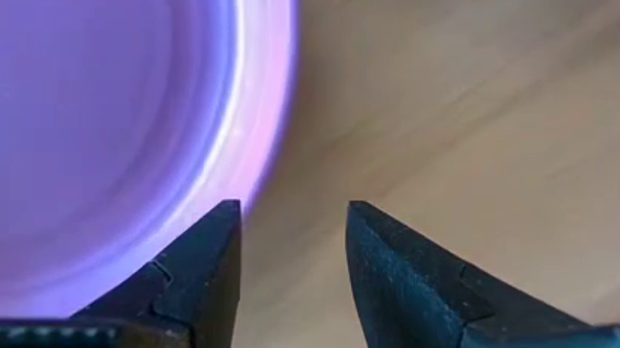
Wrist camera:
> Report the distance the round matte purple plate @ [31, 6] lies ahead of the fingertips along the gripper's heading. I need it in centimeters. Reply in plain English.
In the gripper's forward direction, the gap from the tips to the round matte purple plate @ [31, 6] measures 4.6 centimeters.
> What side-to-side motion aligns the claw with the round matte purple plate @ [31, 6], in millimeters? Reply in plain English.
The left/right gap between the gripper fingers and the round matte purple plate @ [31, 6] measures 74 millimeters to the left.
